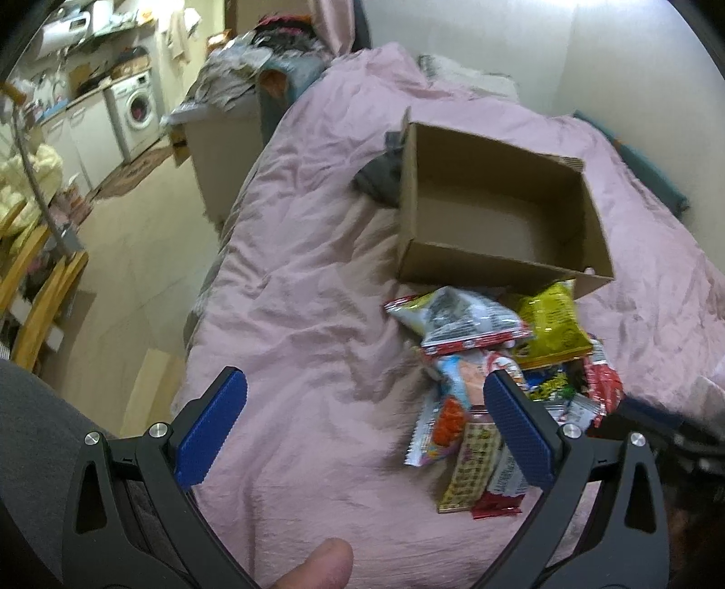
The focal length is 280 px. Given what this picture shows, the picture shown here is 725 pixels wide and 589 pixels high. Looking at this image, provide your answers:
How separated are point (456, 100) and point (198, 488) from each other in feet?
4.234

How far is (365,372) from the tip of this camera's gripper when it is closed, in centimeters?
12.3

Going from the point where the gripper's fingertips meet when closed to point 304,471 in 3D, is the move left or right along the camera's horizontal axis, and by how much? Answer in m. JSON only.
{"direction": "left", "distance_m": 0.045}

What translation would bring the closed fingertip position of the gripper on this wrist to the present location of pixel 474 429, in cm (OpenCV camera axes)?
(7.4, 5.7, 2.8)

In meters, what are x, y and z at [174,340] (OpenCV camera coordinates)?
(-0.640, 0.166, 0.777)

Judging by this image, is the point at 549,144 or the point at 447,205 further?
the point at 549,144

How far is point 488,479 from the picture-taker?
0.156 m

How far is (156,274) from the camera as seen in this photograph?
3.056 feet

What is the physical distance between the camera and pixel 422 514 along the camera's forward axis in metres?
0.155

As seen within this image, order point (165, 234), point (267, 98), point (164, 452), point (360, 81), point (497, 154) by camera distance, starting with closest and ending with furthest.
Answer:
point (164, 452) < point (497, 154) < point (267, 98) < point (360, 81) < point (165, 234)

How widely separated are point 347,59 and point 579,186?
0.818 meters

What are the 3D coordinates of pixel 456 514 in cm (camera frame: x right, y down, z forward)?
(7.1, 17.3, 15.5)

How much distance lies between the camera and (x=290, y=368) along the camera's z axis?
24.2cm

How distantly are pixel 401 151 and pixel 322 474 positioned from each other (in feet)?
1.671

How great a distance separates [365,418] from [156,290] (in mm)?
1066

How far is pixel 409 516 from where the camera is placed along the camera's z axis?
0.506 feet

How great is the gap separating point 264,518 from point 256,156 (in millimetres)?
878

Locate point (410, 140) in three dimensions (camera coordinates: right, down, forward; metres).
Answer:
(0.056, -0.180, 0.297)

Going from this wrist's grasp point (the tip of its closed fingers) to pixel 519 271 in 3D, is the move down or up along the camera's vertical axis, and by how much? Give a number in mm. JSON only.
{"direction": "up", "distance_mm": 56}

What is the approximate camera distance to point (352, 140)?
52.1 cm

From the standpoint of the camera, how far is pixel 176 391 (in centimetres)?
53.7

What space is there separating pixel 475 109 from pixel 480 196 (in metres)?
0.752

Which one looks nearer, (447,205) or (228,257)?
(228,257)

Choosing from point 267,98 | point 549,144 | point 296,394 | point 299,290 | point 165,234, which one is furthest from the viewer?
point 165,234

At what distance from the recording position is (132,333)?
0.766 metres

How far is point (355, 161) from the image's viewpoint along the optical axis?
1.667ft

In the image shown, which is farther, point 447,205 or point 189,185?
point 189,185
